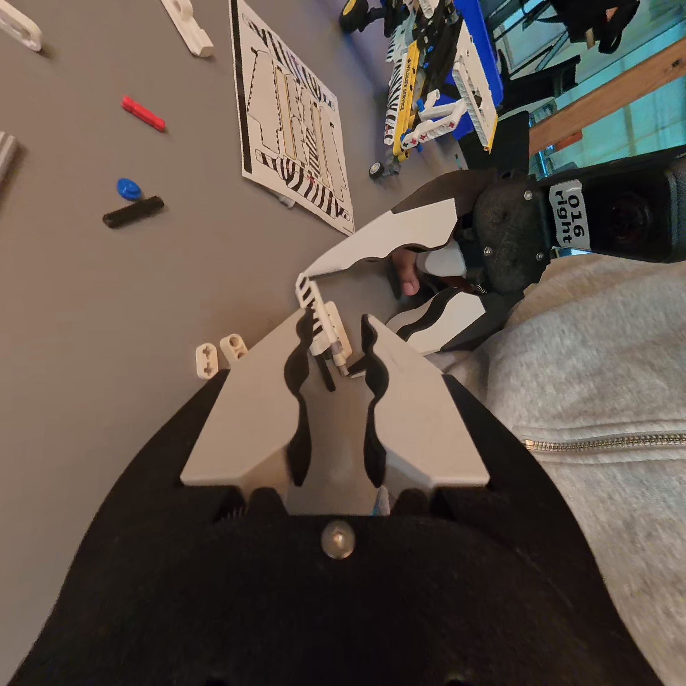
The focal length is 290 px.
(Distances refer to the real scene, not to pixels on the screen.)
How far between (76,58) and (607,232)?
24.7 cm

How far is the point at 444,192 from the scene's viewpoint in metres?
0.170

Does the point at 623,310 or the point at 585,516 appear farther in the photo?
the point at 623,310

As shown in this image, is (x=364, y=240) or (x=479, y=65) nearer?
(x=364, y=240)

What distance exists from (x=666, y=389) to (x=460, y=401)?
0.649 ft

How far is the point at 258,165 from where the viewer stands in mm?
168

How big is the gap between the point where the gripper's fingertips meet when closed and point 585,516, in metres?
0.191

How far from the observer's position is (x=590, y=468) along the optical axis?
0.605 ft

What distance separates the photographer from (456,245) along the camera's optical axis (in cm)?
19.9

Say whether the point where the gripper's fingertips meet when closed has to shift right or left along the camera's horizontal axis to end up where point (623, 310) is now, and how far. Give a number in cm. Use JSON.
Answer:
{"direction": "right", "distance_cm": 22.3}

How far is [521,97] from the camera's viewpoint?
1.687m

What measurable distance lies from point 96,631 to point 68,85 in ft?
0.554

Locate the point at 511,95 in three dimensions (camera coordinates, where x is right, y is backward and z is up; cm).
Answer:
(100.1, -170.6, 146.7)

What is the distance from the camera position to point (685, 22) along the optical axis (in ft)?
12.173

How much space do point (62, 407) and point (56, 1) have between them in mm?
156

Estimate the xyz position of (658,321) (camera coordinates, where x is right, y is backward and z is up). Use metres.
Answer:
(0.233, -0.213, 0.016)

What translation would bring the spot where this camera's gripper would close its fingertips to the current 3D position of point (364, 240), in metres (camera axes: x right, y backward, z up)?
(0.012, -0.013, 0.045)

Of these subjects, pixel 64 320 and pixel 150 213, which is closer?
pixel 64 320

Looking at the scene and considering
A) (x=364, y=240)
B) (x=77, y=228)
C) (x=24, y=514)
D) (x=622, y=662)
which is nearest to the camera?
(x=622, y=662)

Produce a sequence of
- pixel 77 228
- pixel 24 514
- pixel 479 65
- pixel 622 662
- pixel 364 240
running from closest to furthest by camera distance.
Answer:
pixel 622 662 < pixel 24 514 < pixel 77 228 < pixel 364 240 < pixel 479 65

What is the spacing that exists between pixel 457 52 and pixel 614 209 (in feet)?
0.860

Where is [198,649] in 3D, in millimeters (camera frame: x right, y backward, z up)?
(-19, -39, -41)

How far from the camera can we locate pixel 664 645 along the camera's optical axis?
13.7 centimetres

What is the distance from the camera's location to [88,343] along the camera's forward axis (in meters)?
0.098

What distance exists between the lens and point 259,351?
10.4 centimetres

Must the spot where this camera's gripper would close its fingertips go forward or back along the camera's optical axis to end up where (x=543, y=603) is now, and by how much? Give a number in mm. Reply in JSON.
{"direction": "back", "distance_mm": 109}

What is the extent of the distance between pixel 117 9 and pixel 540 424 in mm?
333
